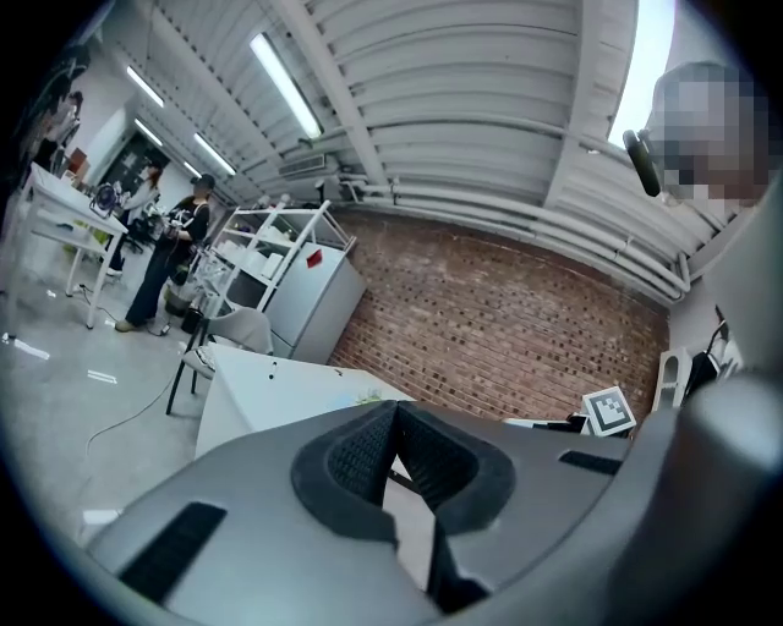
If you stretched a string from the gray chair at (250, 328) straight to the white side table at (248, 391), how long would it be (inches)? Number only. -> 40.4
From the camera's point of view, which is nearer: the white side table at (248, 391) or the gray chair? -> white side table
